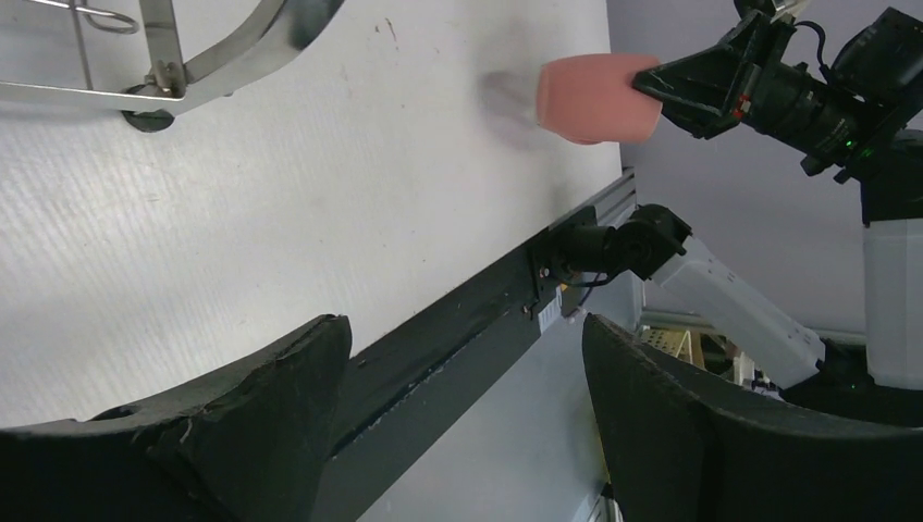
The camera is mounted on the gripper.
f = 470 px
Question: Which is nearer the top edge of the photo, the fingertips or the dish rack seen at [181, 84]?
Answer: The dish rack seen at [181, 84] is closer to the top edge than the fingertips.

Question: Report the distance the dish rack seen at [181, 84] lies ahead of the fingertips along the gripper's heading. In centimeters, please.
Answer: 9.5 centimeters in the pointing direction.

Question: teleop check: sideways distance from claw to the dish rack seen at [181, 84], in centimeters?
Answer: 11.5 centimeters left to line up with the dish rack seen at [181, 84].

